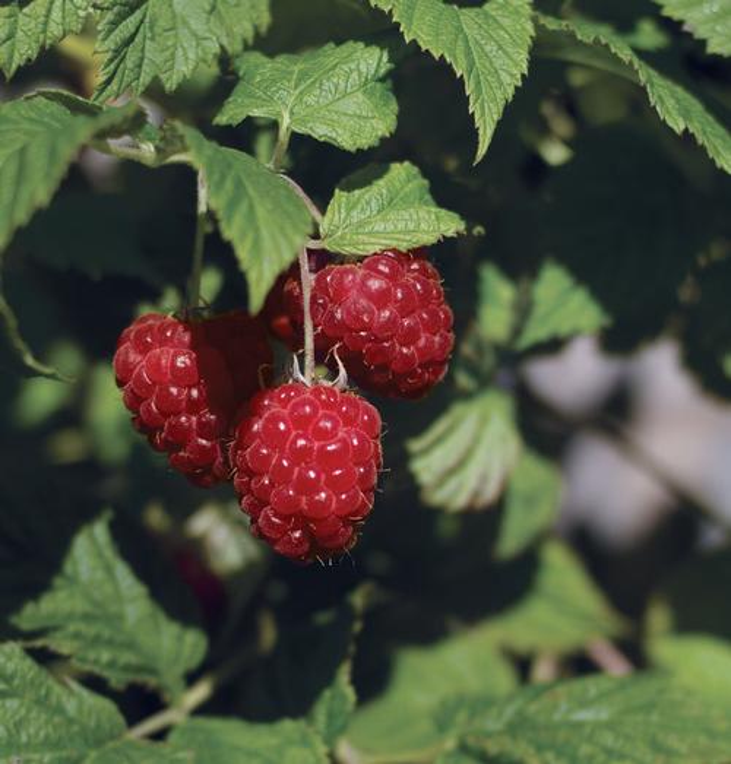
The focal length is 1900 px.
How wide does the hand have to open to take the raspberry @ (x=307, y=468) in cm? Answer: About 1.8 centimeters.
How wide is the raspberry cluster @ (x=298, y=419), so I know how far to open the claw in cm? Answer: About 4.1 centimeters.
If you stretched a string from the raspberry cluster @ (x=298, y=419) straight to the raspberry @ (x=307, y=468), how long would it be in cm? Answer: About 0.7 centimeters.
Tell me which of the berry stem @ (x=198, y=243) and the green leaf @ (x=110, y=618) sits nearer to the lens. Answer: The berry stem.
I'm curious how long the berry stem @ (x=198, y=243) is. Use cm. Answer: About 1.7 centimeters.
